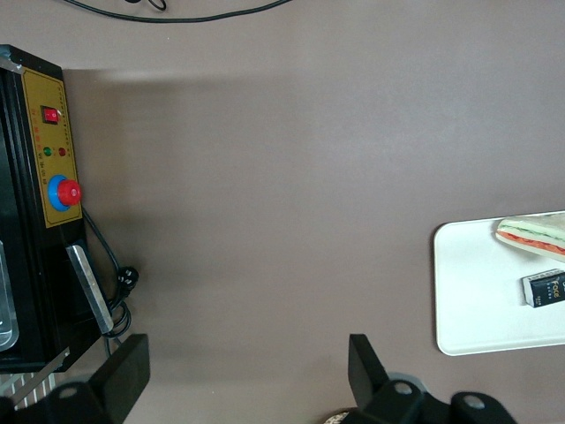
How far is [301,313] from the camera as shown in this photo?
2.009 feet

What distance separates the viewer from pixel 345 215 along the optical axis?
58.7 centimetres

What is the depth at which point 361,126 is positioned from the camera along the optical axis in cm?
56.4

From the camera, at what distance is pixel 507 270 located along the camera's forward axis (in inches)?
23.96

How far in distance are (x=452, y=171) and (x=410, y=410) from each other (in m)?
0.57

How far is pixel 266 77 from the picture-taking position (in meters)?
0.55

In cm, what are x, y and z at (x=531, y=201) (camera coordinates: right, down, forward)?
(43.0, -2.6, 59.2)

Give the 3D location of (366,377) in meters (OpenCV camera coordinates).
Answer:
(0.026, 0.051, 0.108)

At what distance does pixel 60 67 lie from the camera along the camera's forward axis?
51.8cm

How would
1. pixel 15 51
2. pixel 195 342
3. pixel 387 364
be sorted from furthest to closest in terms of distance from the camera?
pixel 387 364
pixel 195 342
pixel 15 51

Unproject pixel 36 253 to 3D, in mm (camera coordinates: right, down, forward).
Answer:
(-319, 48, 437)

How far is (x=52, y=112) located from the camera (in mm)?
477

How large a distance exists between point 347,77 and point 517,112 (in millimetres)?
295

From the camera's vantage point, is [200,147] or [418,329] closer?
[200,147]

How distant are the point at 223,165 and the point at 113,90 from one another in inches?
8.20

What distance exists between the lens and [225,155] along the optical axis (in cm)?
56.3

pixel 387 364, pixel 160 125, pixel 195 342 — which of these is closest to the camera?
pixel 160 125

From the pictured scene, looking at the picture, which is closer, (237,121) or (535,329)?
(237,121)

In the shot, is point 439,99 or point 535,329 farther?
point 535,329

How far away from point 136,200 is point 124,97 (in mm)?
166

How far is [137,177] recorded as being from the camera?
1.839 feet

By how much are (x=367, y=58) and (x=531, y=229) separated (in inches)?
14.85

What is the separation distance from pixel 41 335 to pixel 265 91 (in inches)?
18.41
